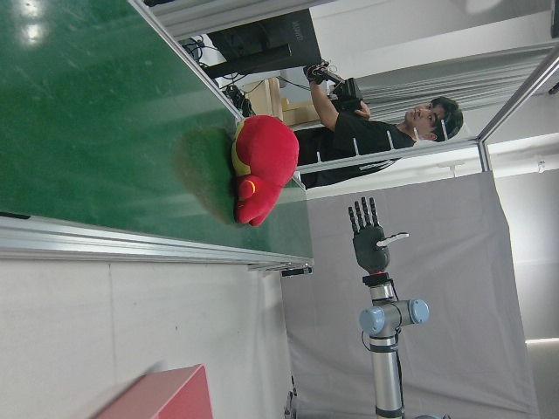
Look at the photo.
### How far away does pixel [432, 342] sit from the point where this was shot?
159 centimeters

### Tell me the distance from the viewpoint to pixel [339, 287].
169 centimeters

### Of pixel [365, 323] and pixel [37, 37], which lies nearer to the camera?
Pixel [37, 37]

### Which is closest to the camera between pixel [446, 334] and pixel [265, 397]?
Pixel [265, 397]

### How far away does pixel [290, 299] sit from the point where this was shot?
174 centimeters

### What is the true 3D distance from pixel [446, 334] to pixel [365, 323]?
59 centimeters

